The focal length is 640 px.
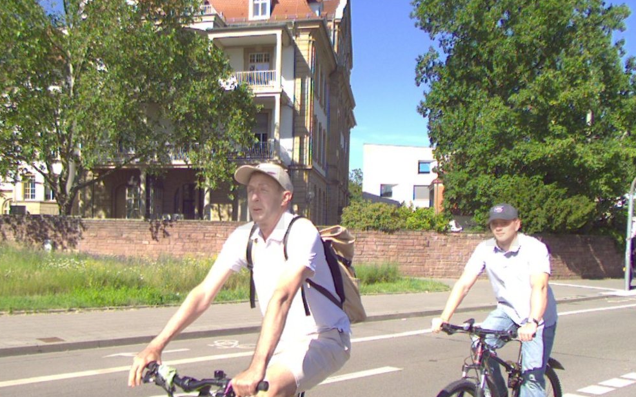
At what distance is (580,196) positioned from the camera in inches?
1326

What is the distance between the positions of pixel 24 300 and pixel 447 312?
9892mm

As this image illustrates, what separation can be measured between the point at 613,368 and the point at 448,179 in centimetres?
5547

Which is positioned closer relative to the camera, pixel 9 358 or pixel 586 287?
pixel 9 358

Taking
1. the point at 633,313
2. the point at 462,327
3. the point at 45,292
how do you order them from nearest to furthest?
the point at 462,327 → the point at 45,292 → the point at 633,313

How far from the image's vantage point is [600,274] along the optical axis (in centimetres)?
3768

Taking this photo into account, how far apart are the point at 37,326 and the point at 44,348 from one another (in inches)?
55.8

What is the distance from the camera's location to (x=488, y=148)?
36.3 m

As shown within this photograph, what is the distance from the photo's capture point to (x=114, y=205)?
4433 cm

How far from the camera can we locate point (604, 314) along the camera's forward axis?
17.3 meters

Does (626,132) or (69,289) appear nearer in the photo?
(69,289)

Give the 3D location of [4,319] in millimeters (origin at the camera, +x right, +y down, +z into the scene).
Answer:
(-5439, 2016, 10347)

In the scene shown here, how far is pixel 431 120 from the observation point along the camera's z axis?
41895mm

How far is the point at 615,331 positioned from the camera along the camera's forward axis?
1355 centimetres

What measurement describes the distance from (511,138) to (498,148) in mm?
2845

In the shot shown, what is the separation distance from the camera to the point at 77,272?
46.8ft

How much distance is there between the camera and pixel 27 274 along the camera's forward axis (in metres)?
13.5

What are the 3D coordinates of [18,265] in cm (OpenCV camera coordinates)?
(-770, 165, 1549)

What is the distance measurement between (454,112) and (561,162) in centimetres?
928

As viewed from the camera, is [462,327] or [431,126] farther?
[431,126]

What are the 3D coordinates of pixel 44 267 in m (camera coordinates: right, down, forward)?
(-6.93, 1.67, 15.37)

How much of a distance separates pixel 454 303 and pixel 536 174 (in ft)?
104

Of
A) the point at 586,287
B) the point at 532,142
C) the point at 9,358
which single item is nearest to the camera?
the point at 9,358
